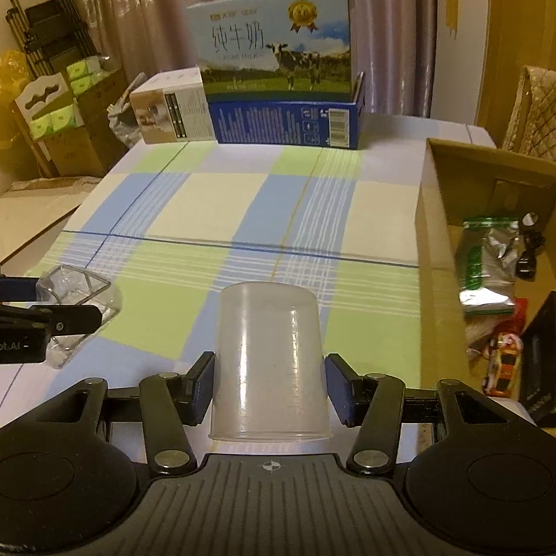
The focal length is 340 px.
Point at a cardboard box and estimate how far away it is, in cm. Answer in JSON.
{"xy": [169, 105], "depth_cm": 60.1}
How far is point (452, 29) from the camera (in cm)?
72.8
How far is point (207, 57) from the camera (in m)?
0.498
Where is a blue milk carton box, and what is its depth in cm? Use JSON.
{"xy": [283, 46], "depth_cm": 45.6}
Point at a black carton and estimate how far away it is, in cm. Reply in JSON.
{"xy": [548, 384], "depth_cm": 20.0}
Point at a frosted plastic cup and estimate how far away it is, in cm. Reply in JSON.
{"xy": [270, 390], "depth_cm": 12.1}
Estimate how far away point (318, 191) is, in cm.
50.3
